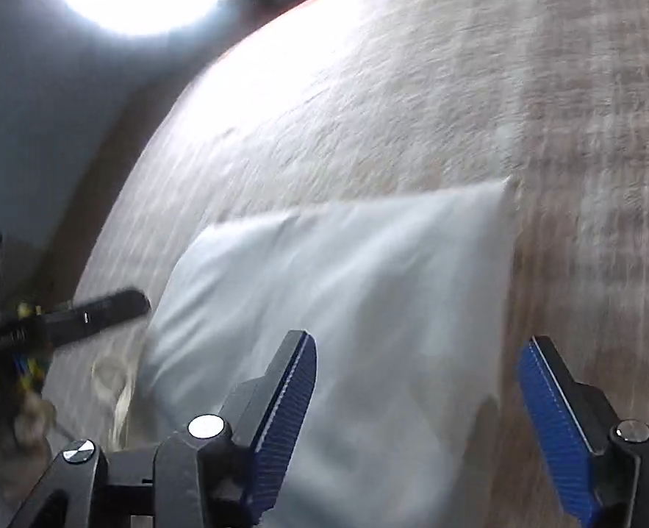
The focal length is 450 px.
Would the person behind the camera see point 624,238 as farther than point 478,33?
No

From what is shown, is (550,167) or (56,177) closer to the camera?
(550,167)

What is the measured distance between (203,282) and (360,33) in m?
0.213

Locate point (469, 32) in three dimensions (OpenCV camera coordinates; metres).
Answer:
(0.080, -0.133, 0.226)

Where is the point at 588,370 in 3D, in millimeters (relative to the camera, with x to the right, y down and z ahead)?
(75, 33, 113)

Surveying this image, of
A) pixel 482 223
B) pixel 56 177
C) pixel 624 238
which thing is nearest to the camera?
pixel 624 238

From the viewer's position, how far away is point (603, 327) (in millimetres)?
115

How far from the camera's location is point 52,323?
0.864ft

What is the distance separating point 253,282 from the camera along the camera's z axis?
221 millimetres

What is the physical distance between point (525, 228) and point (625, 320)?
0.051 m

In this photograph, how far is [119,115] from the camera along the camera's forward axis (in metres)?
1.967

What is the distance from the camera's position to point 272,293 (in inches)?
8.15

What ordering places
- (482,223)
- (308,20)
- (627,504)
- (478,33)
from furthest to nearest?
(308,20)
(478,33)
(482,223)
(627,504)

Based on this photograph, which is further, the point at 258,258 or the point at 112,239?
the point at 112,239

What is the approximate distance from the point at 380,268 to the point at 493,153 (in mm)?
68

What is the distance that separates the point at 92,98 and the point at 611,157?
2.224 metres

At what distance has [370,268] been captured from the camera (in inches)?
6.79

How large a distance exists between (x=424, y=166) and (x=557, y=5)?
12.2 cm

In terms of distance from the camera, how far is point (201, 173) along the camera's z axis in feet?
1.184

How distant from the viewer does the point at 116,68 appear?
6.171ft

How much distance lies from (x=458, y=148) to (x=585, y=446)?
0.489 feet

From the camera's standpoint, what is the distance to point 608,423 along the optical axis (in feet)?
0.227

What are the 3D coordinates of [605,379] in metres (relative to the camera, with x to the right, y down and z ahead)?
(0.078, 0.035, 0.108)
